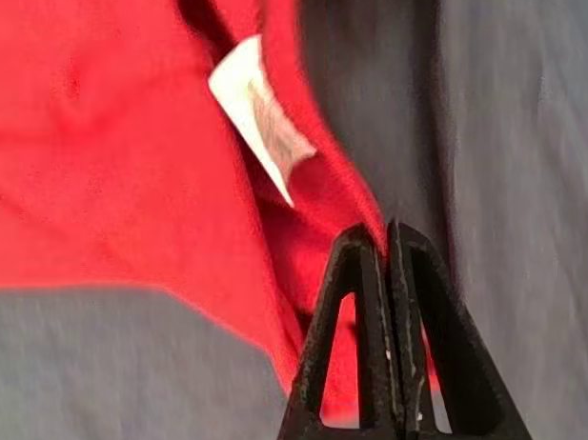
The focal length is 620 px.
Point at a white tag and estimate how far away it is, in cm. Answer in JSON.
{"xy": [241, 90], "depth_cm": 13.6}
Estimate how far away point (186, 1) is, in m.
0.135
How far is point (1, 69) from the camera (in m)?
0.147
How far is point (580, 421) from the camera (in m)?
0.170
